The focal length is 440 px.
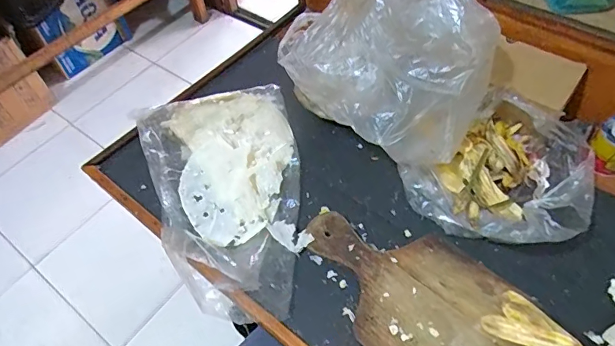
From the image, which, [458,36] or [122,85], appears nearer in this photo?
[458,36]

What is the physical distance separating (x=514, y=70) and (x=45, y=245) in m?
1.342

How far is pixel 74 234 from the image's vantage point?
1.328 metres

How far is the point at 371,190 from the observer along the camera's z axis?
0.604 m

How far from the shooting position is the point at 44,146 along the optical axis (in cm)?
152.2

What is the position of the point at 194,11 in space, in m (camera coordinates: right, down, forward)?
(-0.443, -0.630, 1.726)

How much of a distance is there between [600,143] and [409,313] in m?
0.329

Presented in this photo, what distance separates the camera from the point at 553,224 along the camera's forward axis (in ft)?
1.533

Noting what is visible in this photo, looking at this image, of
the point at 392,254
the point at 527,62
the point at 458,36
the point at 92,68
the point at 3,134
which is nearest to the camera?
the point at 458,36

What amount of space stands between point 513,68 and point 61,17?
4.918 feet

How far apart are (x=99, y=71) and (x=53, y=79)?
21.5cm

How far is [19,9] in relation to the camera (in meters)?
1.404

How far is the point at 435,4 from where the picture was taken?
49.8 centimetres

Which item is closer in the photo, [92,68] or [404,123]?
[404,123]

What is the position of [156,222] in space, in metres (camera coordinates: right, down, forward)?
(-0.203, 0.067, 0.591)

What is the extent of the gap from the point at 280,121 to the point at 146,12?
121.2 centimetres

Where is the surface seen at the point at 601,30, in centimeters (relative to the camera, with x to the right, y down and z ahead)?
(37.6, -18.3, 56.4)

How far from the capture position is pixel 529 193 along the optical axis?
22.20 inches

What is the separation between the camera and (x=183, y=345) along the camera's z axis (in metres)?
1.134

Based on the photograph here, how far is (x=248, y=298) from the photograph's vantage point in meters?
0.521

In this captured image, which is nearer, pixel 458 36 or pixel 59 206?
pixel 458 36

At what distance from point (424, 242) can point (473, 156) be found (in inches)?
4.87

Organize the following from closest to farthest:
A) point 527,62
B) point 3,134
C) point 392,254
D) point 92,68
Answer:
point 392,254 → point 527,62 → point 3,134 → point 92,68
